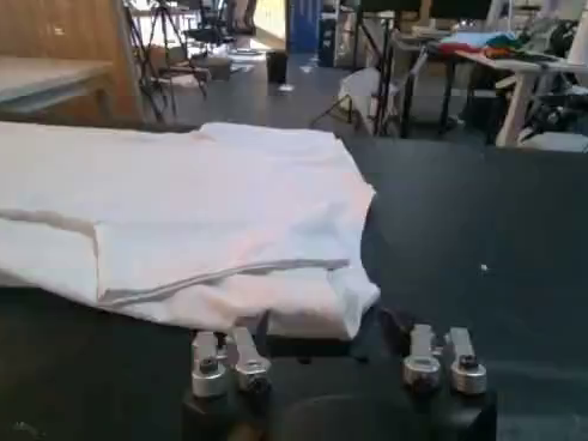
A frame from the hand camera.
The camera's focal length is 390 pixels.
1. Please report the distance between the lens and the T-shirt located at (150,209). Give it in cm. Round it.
The T-shirt located at (150,209) sits 38 cm from the camera.
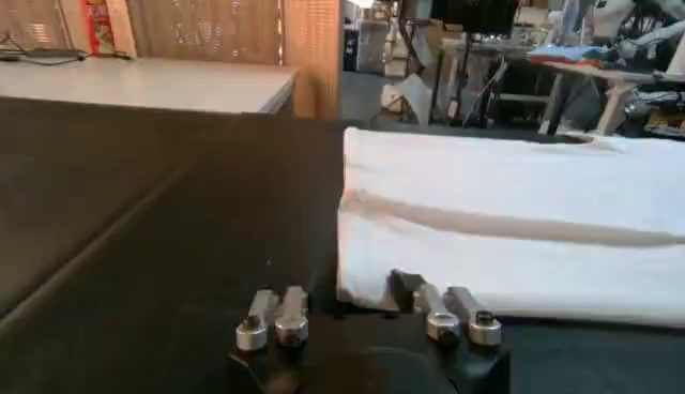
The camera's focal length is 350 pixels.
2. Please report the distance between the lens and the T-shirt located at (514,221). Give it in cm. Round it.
The T-shirt located at (514,221) sits 29 cm from the camera.
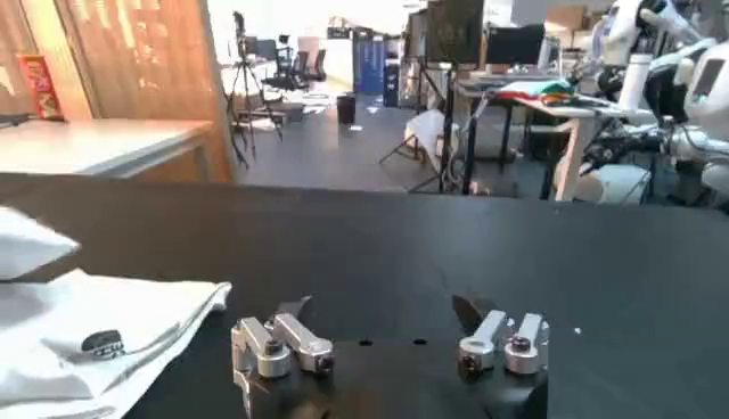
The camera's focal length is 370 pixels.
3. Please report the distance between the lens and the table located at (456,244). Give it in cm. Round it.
The table located at (456,244) sits 48 cm from the camera.
